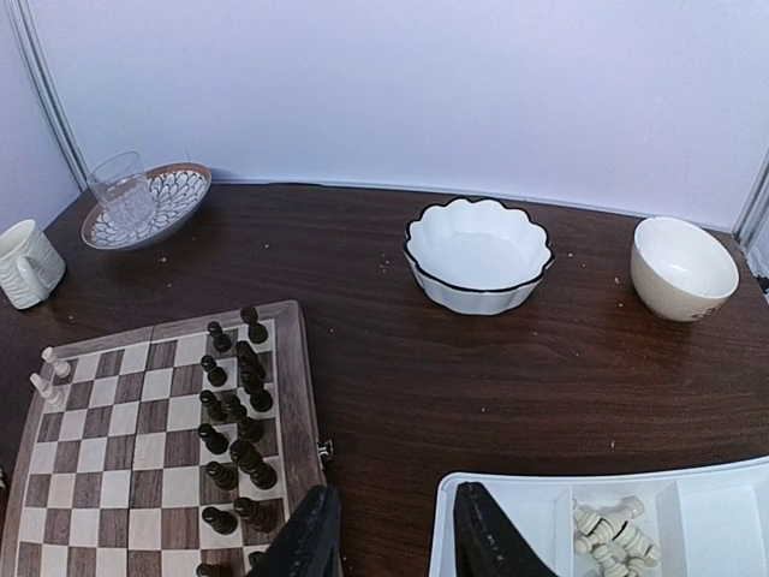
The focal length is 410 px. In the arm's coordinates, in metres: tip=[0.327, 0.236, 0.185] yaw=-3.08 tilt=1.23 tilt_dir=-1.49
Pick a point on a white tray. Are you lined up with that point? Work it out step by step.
White tray: pixel (705, 516)
Going straight down, the gripper lands at: (418, 574)
Gap right in the image ≈ 0.215 m
Gap up in the image ≈ 0.000 m
Image right, in the arm's axes = (cos(yaw), sin(yaw)) = (cos(-3.08), sin(-3.08)) = (-0.998, -0.062)
Image up, in the arm's axes = (-sin(yaw), cos(yaw)) = (0.062, -0.998)
Move = gap right · image right + gap up · image up = 0.215 · (-0.998, -0.062) + 0.000 · (0.062, -0.998) = (-0.215, -0.013) m
Target = tip + move = (0.327, 0.236) + (-0.215, -0.013) = (0.112, 0.223) m
Distance to move = √((-0.215)² + (-0.013)²) = 0.215 m
Lined up (within 0.02 m)? 0.215 ≥ 0.02, so no
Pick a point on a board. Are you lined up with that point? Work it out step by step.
Board: pixel (111, 486)
Going straight down, the gripper lands at: (418, 574)
Gap right in the image ≈ -0.221 m
Gap up in the image ≈ 0.035 m
Image right, in the arm's axes = (cos(yaw), sin(yaw)) = (cos(-3.08), sin(-3.08)) = (-0.998, -0.062)
Image up, in the arm's axes = (-sin(yaw), cos(yaw)) = (0.062, -0.998)
Move = gap right · image right + gap up · image up = -0.221 · (-0.998, -0.062) + 0.035 · (0.062, -0.998) = (0.223, -0.021) m
Target = tip + move = (0.327, 0.236) + (0.223, -0.021) = (0.550, 0.215) m
Distance to move = √(0.223² + (-0.021)²) = 0.224 m
Lined up (within 0.02 m)? 0.224 ≥ 0.02, so no
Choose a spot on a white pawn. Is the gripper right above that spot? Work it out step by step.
White pawn: pixel (43, 385)
Going straight down, the gripper lands at: (418, 574)
Gap right in the image ≈ -0.314 m
Gap up in the image ≈ 0.101 m
Image right, in the arm's axes = (cos(yaw), sin(yaw)) = (cos(-3.08), sin(-3.08)) = (-0.998, -0.062)
Image up, in the arm's axes = (-sin(yaw), cos(yaw)) = (0.062, -0.998)
Move = gap right · image right + gap up · image up = -0.314 · (-0.998, -0.062) + 0.101 · (0.062, -0.998) = (0.320, -0.081) m
Target = tip + move = (0.327, 0.236) + (0.320, -0.081) = (0.647, 0.155) m
Distance to move = √(0.320² + (-0.081)²) = 0.330 m
Lined up (within 0.02 m)? 0.330 ≥ 0.02, so no
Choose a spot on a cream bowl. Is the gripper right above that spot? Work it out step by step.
Cream bowl: pixel (478, 255)
Going straight down, the gripper lands at: (418, 574)
Gap right in the image ≈ 0.076 m
Gap up in the image ≈ 0.288 m
Image right, in the arm's axes = (cos(yaw), sin(yaw)) = (cos(-3.08), sin(-3.08)) = (-0.998, -0.062)
Image up, in the arm's axes = (-sin(yaw), cos(yaw)) = (0.062, -0.998)
Move = gap right · image right + gap up · image up = 0.076 · (-0.998, -0.062) + 0.288 · (0.062, -0.998) = (-0.058, -0.292) m
Target = tip + move = (0.327, 0.236) + (-0.058, -0.292) = (0.269, -0.056) m
Distance to move = √((-0.058)² + (-0.292)²) = 0.298 m
Lined up (within 0.02 m)? 0.298 ≥ 0.02, so no
